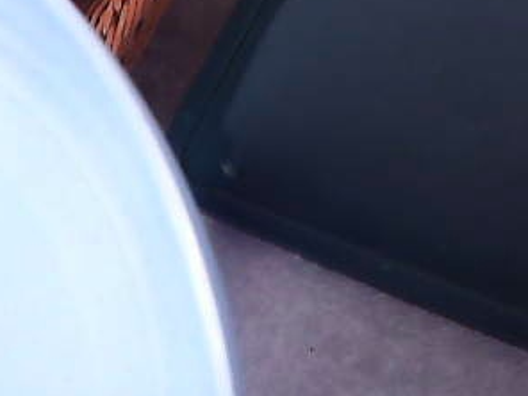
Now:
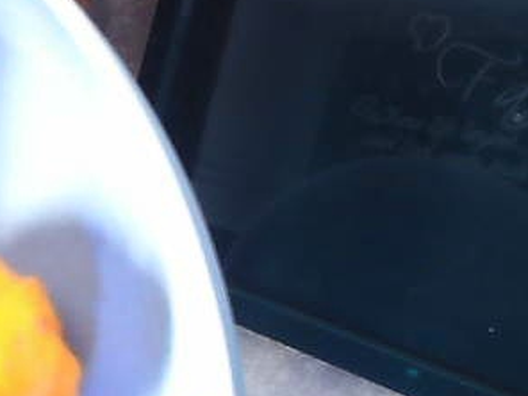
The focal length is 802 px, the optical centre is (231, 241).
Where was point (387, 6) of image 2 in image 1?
[402, 50]
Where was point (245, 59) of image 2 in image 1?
[292, 66]
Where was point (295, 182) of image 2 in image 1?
[318, 149]
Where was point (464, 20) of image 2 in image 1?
[452, 67]
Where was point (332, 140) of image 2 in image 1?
[350, 125]
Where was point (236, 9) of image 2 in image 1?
[290, 33]
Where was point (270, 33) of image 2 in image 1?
[314, 52]
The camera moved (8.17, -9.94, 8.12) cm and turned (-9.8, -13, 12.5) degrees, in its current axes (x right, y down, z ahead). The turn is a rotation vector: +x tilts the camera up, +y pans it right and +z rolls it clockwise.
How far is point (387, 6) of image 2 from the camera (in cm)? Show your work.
Match in image 1: (402, 50)
Lens distortion: small
Corrected for the turn = (402, 50) rotated by (9.8, 13, -12.5) degrees = (553, -183)
Parallax in y = -183 − 6 = -189 px
Pixels from centre = -183 − 241 = -424 px
Depth = (focal length × move down − pixels from centre × move ahead) ÷ parallax = (802 × (-9.94) − (-424) × 8.12) ÷ (-189) = (-7971.88 − (-3442.88)) ÷ (-189) = -4529 ÷ (-189) = 24.0 cm
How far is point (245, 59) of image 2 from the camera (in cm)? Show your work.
Match in image 1: (292, 66)
Lens distortion: small
Corrected for the turn = (292, 66) rotated by (9.8, 13, -12.5) degrees = (429, -126)
Parallax in y = -126 − 59 = -185 px
Pixels from centre = -126 − 241 = -367 px
Depth = (focal length × move down − pixels from centre × move ahead) ÷ parallax = (802 × (-9.94) − (-367) × 8.12) ÷ (-185) = (-7971.88 − (-2980.04)) ÷ (-185) = -4991.84 ÷ (-185) = 27.0 cm
